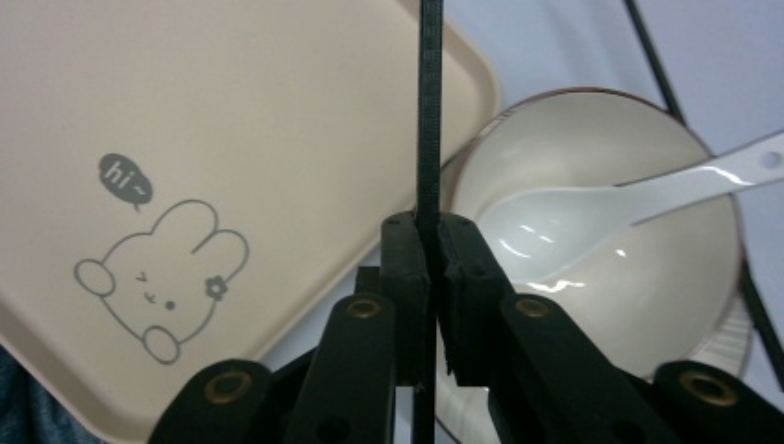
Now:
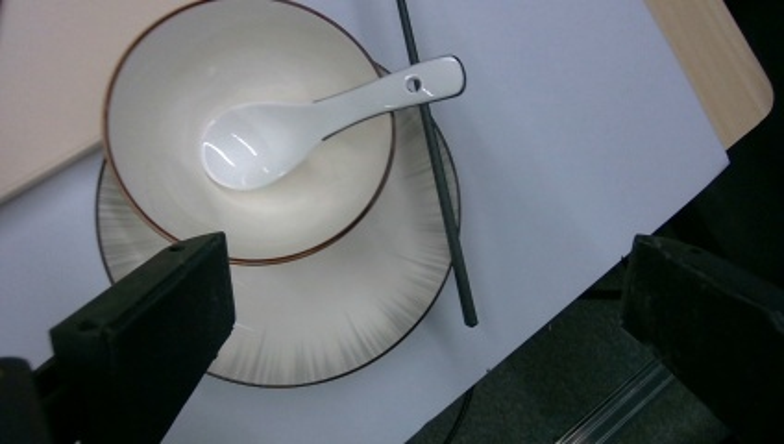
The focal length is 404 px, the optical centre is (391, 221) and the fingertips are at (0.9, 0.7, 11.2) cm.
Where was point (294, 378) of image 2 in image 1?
out of view
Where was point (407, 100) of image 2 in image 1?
[763, 177]
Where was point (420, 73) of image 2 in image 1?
[776, 148]
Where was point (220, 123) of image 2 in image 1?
[495, 214]
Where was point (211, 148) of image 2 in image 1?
[495, 240]
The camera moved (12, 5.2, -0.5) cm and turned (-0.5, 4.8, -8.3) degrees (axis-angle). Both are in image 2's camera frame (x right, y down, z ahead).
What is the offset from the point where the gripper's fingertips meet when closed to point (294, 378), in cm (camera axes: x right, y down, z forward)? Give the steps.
Same point in image 1: out of view, so can't triangulate
Estimated depth ≈ 20.6 cm
Right of the camera = (x - centre x) · depth / focal length = (294 - 391) · 20.6 / 404 = -4.9 cm
Down from the camera = (y - centre y) · depth / focal length = (378 - 221) · 20.6 / 404 = 8.0 cm
Offset = (right, down, depth) - fingertips = (-4.9, 8.0, 20.6) - (0.9, 0.7, 11.2) = (-5.8, 7.3, 9.4) cm
Between the fingers? no
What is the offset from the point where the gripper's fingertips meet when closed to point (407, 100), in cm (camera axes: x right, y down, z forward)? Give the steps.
Same point in image 1: (763, 177)
Lens distortion: small
Without the rotation = (763, 177) rotated by (0.5, -4.8, 8.3) degrees = (707, 225)
Shift in x = 707 - 407 = 300 px
Pixels from centre = 707 - 391 = 316 px
Depth = (focal length · move right - pixels from centre · move ahead) / shift = (404 · 12 - 316 · (-0.5)) / 300 = (4848 - (-158)) / 300 = 5006 / 300 = 16.7 cm
Right of the camera = (x - centre x) · depth / focal length = (407 - 391) · 16.7 / 404 = 0.7 cm
Down from the camera = (y - centre y) · depth / focal length = (100 - 221) · 16.7 / 404 = -5.0 cm
Offset = (right, down, depth) - fingertips = (0.7, -5.0, 16.7) - (0.9, 0.7, 11.2) = (-0.2, -5.7, 5.5) cm
Between the fingers? no
